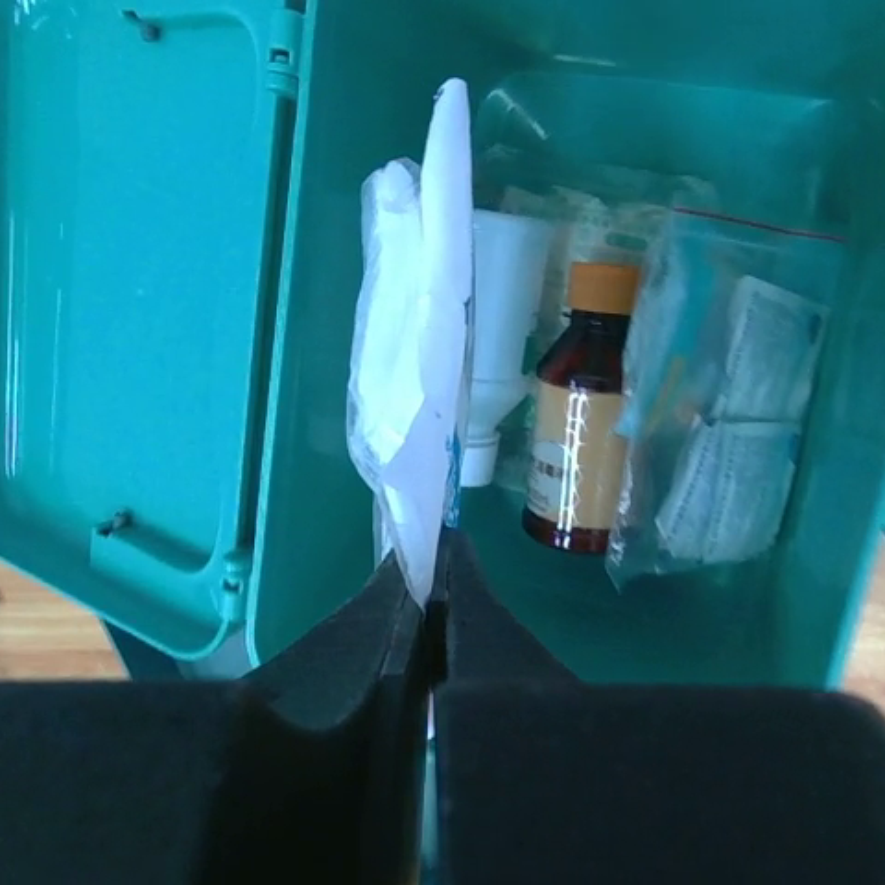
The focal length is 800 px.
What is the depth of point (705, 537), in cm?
26.9
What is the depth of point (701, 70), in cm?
27.0
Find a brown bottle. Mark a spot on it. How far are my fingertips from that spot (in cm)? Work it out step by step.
Where the fingertips would meet: at (436, 542), depth ~ 14.9 cm
Brown bottle: at (576, 443), depth ~ 26.9 cm
Ahead = object depth - fingertip depth = 26.9 - 14.9 = 12.0 cm
Right of the fingertips ~ 4.2 cm
Down from the fingertips ~ -1.8 cm
Distance = sqrt(ahead**2 + right**2 + down**2) = sqrt(12.0**2 + 4.2**2 + (-1.8)**2) = 12.8 cm
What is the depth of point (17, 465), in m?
0.31
